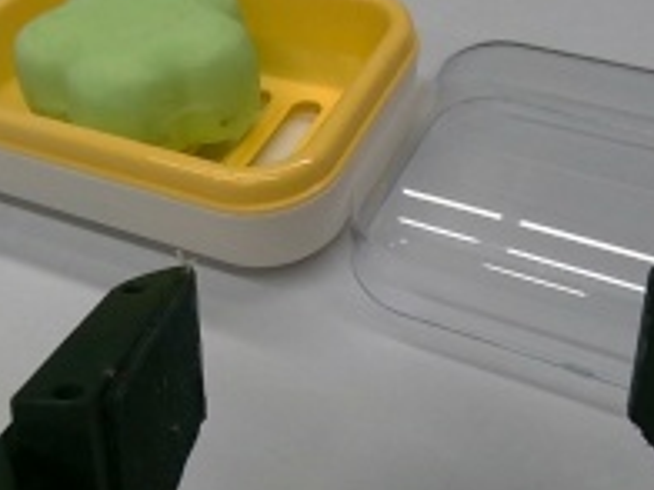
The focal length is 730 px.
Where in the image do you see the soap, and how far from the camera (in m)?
(145, 55), 0.187 m

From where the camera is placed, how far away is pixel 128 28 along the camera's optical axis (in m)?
0.194

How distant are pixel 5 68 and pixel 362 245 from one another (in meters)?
0.127

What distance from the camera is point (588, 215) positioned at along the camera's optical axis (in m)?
0.198

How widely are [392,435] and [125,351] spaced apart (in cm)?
9.4

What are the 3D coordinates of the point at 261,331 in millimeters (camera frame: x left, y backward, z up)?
(16, -181, -22)

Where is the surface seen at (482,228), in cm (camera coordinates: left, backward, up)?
(-4.3, -19.7, 0.4)

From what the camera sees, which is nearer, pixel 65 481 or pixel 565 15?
pixel 65 481

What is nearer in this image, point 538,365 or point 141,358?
point 141,358

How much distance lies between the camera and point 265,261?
0.182 metres

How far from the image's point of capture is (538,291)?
7.16 inches

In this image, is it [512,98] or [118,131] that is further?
[512,98]

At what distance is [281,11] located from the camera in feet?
0.758

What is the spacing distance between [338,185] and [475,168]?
0.056 meters

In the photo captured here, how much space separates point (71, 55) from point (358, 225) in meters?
0.086

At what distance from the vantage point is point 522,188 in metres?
0.207

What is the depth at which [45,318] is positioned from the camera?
0.189 meters

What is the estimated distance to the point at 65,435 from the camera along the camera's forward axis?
67 millimetres
